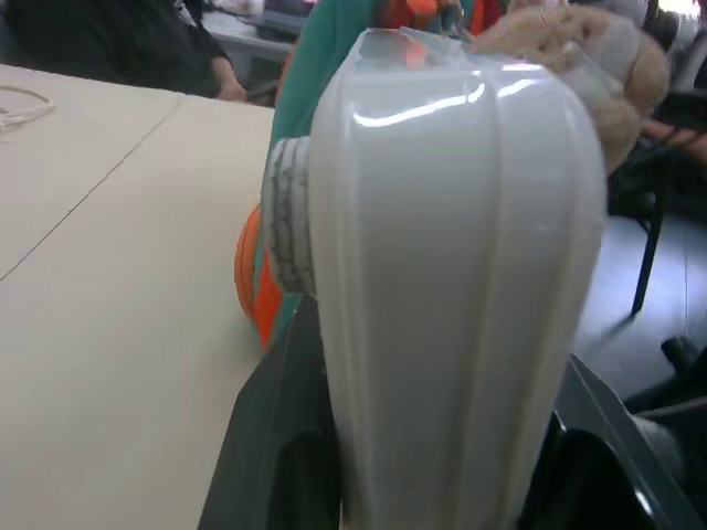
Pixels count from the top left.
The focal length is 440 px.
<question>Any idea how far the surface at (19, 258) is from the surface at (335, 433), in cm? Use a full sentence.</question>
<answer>The segment joining the surface at (19, 258) and the surface at (335, 433) has a length of 34.3 cm.</answer>
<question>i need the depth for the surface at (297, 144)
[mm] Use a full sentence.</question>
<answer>Measured from the camera, the surface at (297, 144) is 66 mm away.</answer>
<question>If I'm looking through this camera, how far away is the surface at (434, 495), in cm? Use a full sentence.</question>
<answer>In this image, the depth of the surface at (434, 495) is roughly 6.1 cm.</answer>
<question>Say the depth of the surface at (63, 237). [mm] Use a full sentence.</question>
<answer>The surface at (63, 237) sits 332 mm from the camera.</answer>
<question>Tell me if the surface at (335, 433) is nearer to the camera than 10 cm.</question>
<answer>yes</answer>
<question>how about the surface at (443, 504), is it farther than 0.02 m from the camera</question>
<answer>yes</answer>
